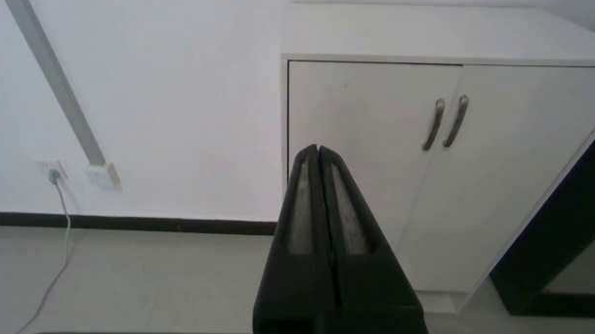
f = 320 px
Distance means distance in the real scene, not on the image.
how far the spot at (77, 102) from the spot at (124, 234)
roughly 0.519 meters
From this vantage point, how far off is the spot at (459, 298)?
0.914 meters or so.
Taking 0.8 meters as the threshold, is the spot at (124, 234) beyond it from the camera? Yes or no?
Yes.
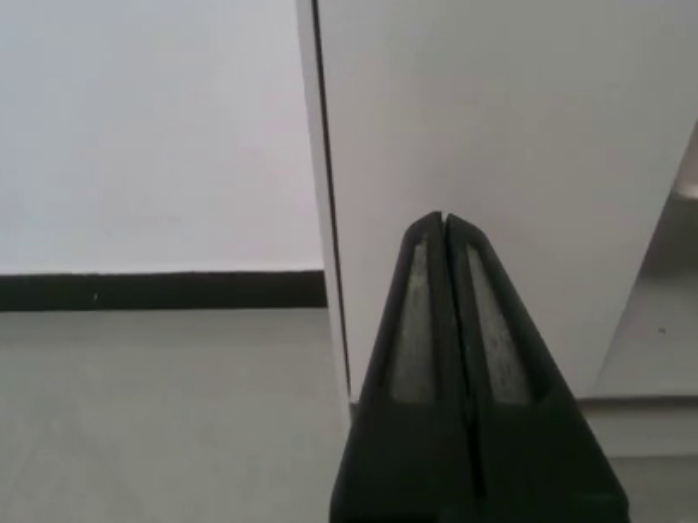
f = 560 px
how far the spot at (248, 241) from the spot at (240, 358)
roughly 0.163 meters
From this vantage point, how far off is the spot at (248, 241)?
0.786 meters or so.
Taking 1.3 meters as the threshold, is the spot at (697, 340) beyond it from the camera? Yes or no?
No.
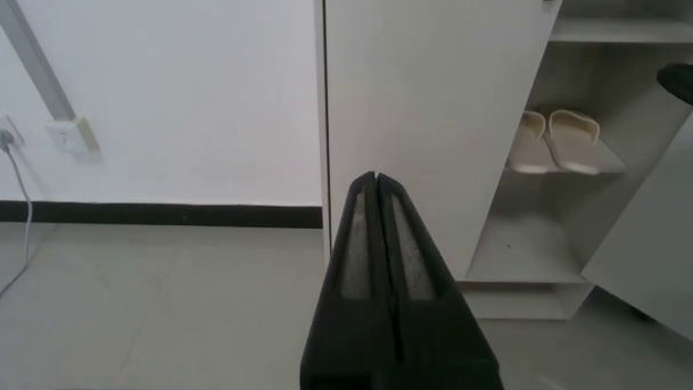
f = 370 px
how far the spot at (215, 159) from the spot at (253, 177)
roughly 0.093 meters
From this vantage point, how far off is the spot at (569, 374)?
0.711 meters or so.
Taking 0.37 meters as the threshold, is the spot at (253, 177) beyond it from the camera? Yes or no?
Yes.
